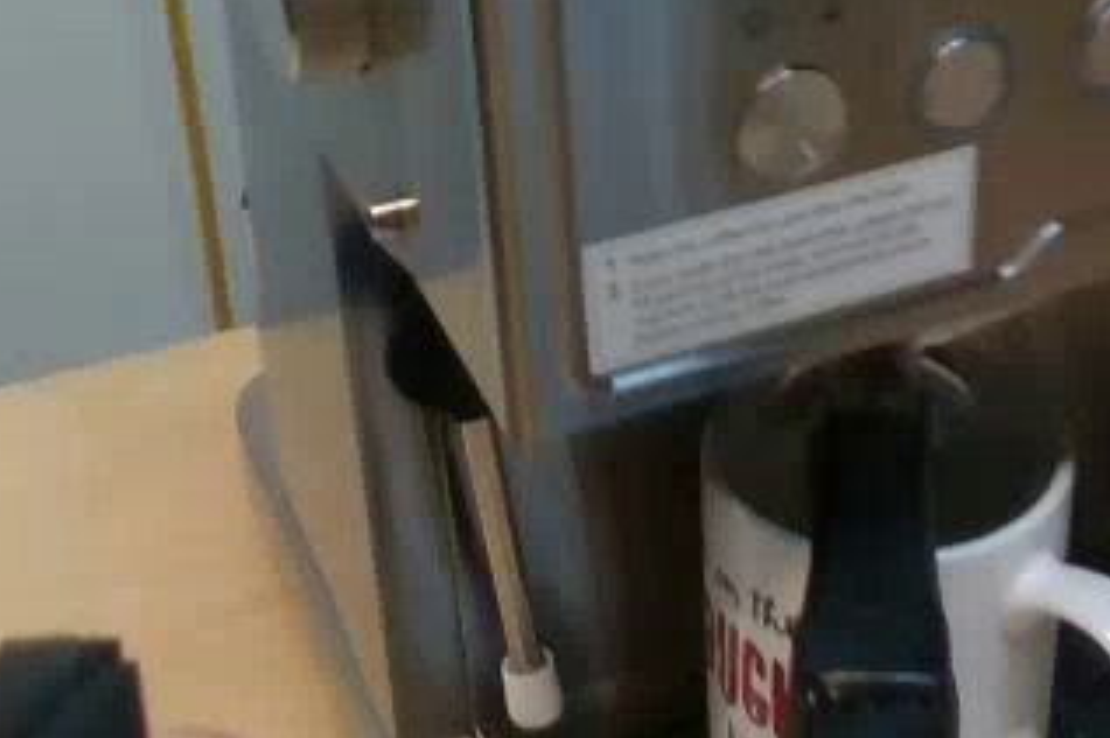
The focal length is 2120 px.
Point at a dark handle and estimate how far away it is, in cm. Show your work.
Position in the image: (877, 711)
Edge pixels: (800, 699), (954, 699)
Size in pixels = 954 - 800 = 154 px
Physical size ≈ 2.4 cm
Distance from the camera = focal length * physical size / size in pixels = 2120 * 2.4 / 154 = 33.0 cm
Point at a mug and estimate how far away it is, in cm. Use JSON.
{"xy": [1003, 473], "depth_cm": 45.1}
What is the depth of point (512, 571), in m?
0.470
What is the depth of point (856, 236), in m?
0.346
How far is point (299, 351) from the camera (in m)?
0.528
